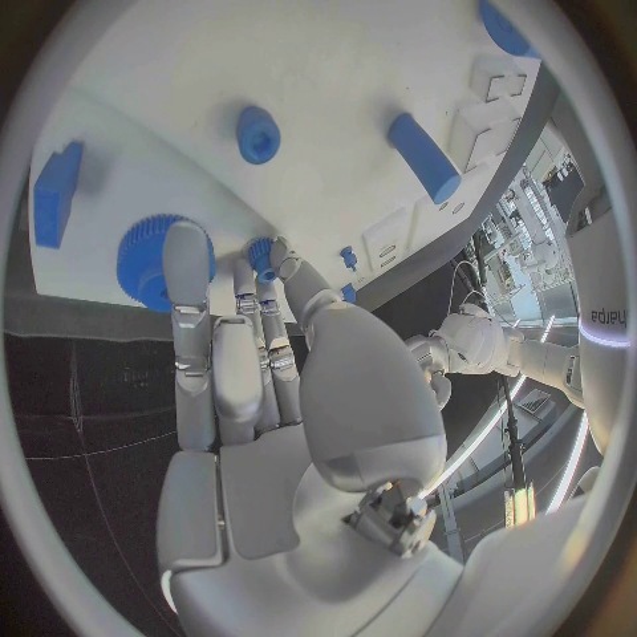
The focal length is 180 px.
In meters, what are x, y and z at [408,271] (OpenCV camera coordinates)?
(0.236, -0.094, 0.401)

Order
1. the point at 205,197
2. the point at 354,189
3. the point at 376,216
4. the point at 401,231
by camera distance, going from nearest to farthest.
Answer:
1. the point at 205,197
2. the point at 354,189
3. the point at 376,216
4. the point at 401,231

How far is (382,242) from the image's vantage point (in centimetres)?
18.6

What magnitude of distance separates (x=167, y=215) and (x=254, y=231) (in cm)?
5.5

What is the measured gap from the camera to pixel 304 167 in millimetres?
74

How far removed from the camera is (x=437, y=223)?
0.679 feet

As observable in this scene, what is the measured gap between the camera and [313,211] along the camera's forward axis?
0.352 ft

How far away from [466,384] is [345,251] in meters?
1.472

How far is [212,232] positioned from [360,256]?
0.172 m

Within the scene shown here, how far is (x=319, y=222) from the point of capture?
121mm

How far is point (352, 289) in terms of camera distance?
285mm

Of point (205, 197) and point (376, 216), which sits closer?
point (205, 197)

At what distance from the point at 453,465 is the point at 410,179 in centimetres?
277.5

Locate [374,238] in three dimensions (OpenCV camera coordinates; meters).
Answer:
(0.064, -0.067, 0.172)

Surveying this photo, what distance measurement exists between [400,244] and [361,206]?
0.121 metres

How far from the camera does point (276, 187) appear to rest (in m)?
0.077

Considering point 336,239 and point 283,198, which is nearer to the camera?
point 283,198

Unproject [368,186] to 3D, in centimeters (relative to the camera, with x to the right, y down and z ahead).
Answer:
(3.7, -7.0, 10.3)

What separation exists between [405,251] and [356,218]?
0.539 feet

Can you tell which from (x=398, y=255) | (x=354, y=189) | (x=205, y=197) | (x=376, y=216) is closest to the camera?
(x=205, y=197)

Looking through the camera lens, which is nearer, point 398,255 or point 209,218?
point 209,218

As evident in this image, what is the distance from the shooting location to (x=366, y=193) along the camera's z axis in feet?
0.364

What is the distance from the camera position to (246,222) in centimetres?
10.0
